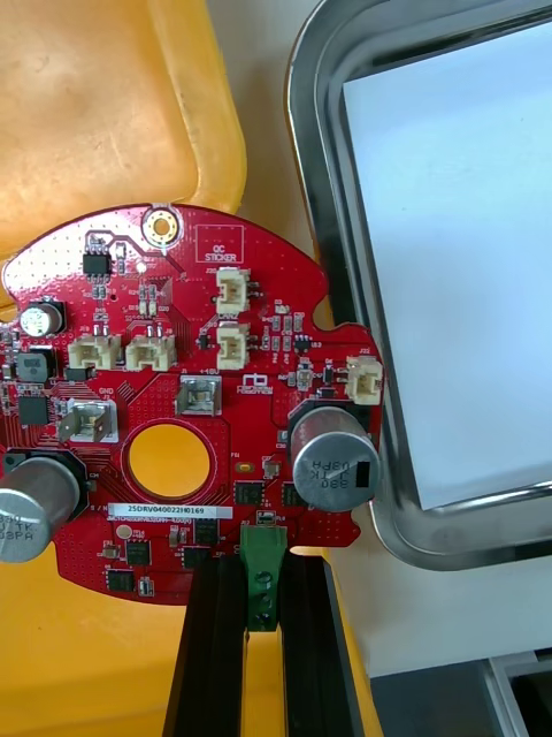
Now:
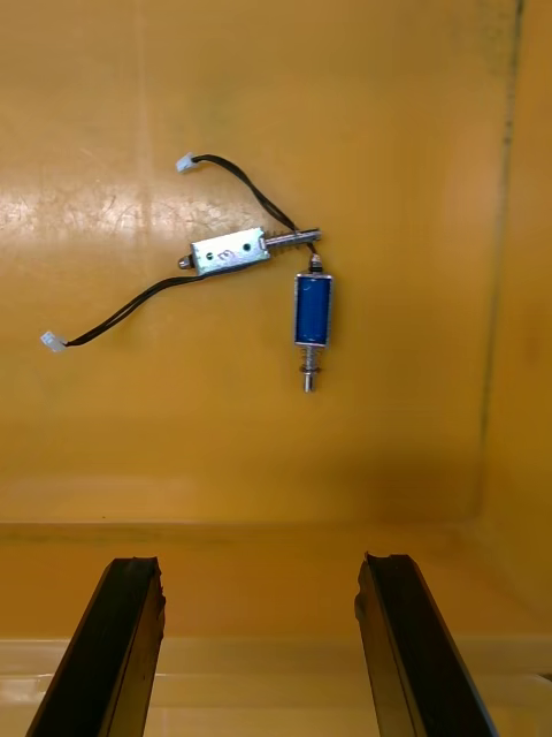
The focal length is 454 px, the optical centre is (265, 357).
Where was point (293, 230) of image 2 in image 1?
out of view
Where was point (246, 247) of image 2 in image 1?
out of view
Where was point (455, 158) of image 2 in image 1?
out of view
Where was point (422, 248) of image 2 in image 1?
out of view
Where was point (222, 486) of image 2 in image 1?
out of view
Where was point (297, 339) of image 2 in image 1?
out of view
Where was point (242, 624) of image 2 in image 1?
out of view
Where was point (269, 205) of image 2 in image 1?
out of view
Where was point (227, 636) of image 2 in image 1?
out of view
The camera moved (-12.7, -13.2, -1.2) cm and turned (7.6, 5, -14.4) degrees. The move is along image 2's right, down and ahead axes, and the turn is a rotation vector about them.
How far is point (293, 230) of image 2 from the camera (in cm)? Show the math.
Same point in image 1: out of view, so can't triangulate
Depth by eye ≈ 18.9 cm
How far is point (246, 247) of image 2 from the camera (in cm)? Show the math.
Same point in image 1: out of view, so can't triangulate
Depth by eye ≈ 18.2 cm
